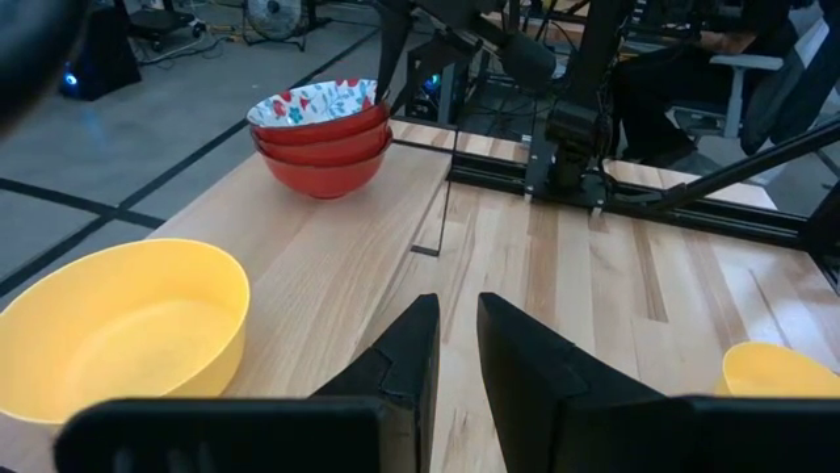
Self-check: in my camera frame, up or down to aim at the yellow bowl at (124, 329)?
Down
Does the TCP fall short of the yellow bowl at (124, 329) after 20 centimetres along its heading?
No
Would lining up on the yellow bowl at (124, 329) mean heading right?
No
